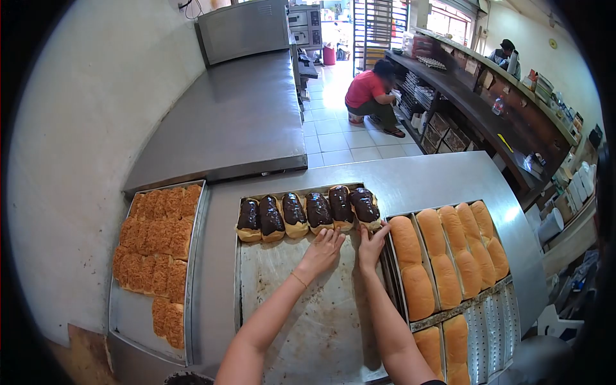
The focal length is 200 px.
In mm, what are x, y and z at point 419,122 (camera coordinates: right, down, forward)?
(1165, -744, 1799)

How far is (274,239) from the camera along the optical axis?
53.2 centimetres

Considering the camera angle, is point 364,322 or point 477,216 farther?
point 477,216

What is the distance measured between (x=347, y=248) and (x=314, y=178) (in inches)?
10.72

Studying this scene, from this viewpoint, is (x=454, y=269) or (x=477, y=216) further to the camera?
(x=477, y=216)

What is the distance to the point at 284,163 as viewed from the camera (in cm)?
66.1

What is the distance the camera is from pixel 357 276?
1.549 ft

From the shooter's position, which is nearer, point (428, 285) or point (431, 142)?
point (428, 285)

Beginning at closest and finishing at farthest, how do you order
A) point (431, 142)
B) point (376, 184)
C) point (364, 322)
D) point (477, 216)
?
point (364, 322), point (477, 216), point (376, 184), point (431, 142)

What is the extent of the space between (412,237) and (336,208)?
0.225m

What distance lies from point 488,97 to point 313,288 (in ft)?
7.141

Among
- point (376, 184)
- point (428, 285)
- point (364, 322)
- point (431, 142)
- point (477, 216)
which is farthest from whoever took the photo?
point (431, 142)

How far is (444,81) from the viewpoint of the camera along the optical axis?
49.14 inches

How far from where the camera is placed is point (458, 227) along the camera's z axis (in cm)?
42.3

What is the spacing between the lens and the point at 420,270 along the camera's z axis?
14.99 inches

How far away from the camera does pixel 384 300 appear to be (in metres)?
0.354

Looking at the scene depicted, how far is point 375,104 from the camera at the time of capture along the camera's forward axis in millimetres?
1810

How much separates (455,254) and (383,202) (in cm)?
28.7

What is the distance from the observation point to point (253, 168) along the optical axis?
2.224 feet

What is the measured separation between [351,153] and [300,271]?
5.109ft

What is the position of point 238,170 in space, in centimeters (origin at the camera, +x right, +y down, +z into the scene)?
(-26.3, -7.8, 68.4)

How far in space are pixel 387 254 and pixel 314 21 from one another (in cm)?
388.0

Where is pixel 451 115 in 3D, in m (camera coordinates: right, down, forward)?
(1.292, -0.697, 1.365)
